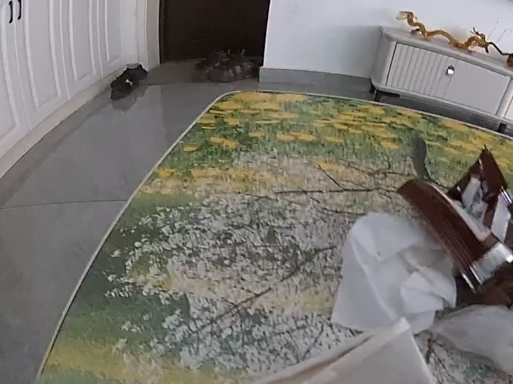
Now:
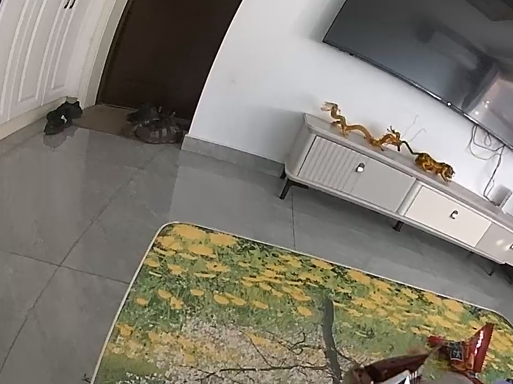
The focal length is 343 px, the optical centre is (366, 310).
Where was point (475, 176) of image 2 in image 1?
out of view
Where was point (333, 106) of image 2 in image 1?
[408, 14]
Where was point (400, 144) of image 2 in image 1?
[487, 46]
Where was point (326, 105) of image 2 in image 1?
[401, 14]
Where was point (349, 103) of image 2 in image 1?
[425, 11]
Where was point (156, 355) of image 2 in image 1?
[197, 187]
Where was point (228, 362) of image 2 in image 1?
[287, 185]
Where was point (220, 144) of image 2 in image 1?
[299, 69]
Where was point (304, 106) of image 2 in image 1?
[377, 19]
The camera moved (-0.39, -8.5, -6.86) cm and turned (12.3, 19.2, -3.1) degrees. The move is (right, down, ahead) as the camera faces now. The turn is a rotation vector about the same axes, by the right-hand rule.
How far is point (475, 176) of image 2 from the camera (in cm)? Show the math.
In image 1: out of view, so can't triangulate
Estimated depth ≈ 206.2 cm
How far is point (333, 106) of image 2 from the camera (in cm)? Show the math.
In image 1: (408, 14)
Lens distortion: too large to triangulate
Estimated depth ≈ 145.8 cm
